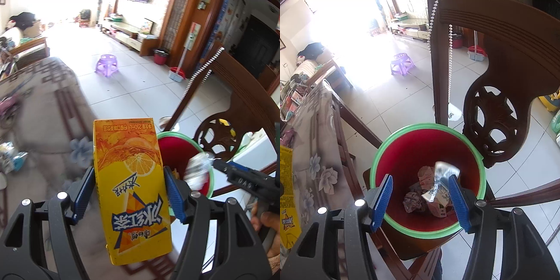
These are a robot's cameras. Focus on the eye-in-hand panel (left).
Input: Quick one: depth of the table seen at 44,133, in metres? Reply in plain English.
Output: The depth of the table seen at 44,133 is 0.231 meters.
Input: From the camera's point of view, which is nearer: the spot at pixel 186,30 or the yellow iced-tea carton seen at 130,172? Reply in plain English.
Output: Checking the spot at pixel 186,30 against the yellow iced-tea carton seen at 130,172, the one with less depth is the yellow iced-tea carton seen at 130,172.
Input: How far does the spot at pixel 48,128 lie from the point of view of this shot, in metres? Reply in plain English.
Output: The distance between the camera and the spot at pixel 48,128 comes out to 0.239 meters.
